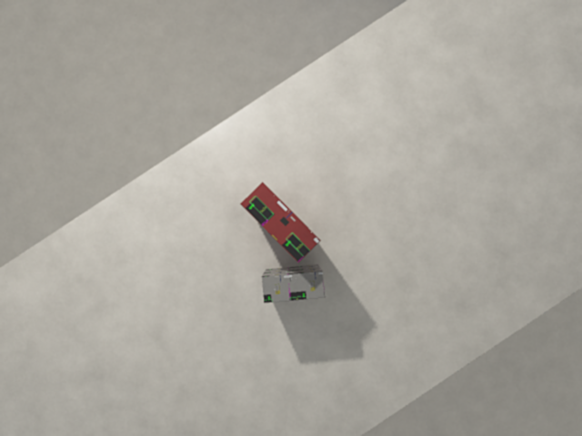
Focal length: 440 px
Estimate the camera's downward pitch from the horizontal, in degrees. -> Approximately 89 deg
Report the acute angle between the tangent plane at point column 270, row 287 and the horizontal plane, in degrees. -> Approximately 0 deg
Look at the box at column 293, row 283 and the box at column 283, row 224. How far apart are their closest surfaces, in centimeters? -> Approximately 2 cm
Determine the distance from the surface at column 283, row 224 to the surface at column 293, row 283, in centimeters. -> Approximately 10 cm
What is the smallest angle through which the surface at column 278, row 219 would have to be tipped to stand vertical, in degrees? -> Approximately 90 deg
